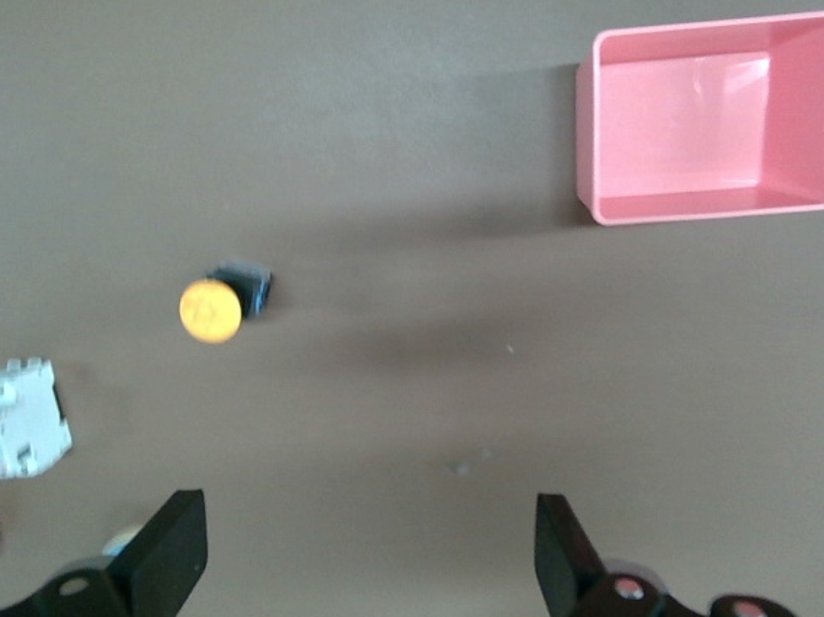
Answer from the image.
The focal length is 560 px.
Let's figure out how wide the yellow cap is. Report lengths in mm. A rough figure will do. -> 38
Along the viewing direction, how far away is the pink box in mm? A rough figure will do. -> 386
